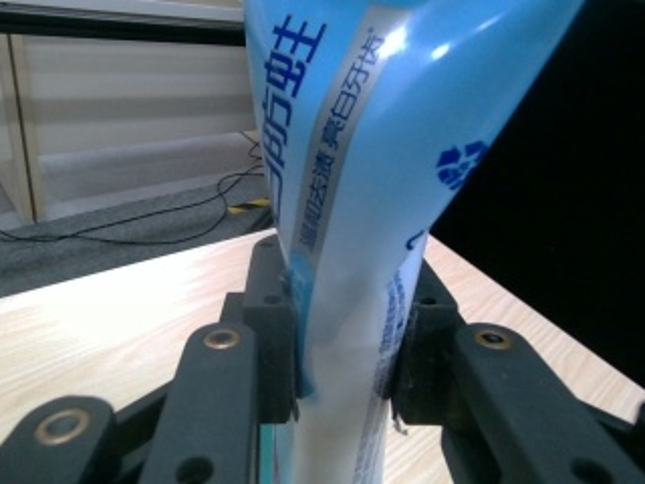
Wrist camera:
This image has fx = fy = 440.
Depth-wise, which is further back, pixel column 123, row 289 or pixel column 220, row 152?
Pixel column 220, row 152
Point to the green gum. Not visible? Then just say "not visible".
not visible
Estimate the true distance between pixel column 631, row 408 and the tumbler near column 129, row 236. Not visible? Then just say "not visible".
not visible
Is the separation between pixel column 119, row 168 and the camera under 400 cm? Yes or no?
Yes
